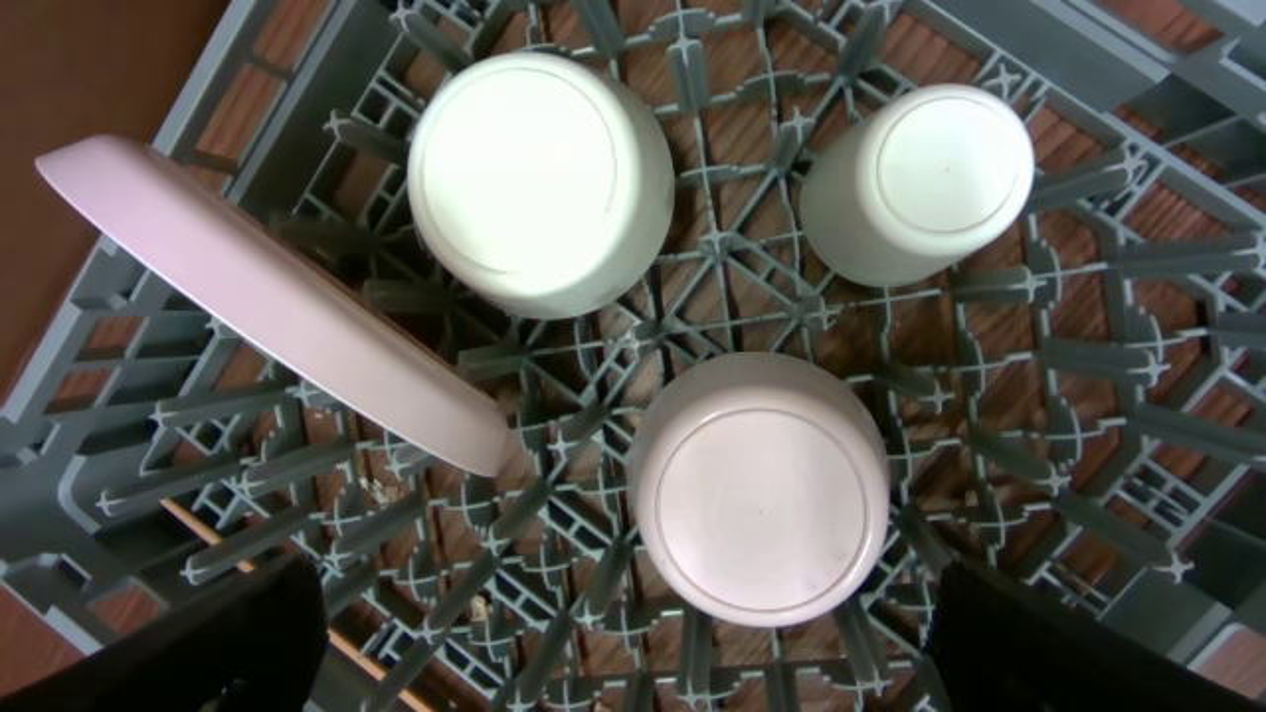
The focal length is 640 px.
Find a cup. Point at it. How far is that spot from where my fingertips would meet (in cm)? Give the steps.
Where the fingertips would meet: at (625, 589), depth ≈ 9.5 cm
Cup: at (920, 180), depth ≈ 21.4 cm
Forward = object depth - fingertip depth = 21.4 - 9.5 = 11.9 cm
Right of the fingertips ≈ 9.8 cm
Down from the fingertips ≈ -9.3 cm
Distance = √(forward² + right² + down²) = √(11.9² + 9.8² + (-9.3)²) = 18.0 cm
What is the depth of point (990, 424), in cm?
31.9
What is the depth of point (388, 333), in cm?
19.2
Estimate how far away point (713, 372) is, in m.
0.272
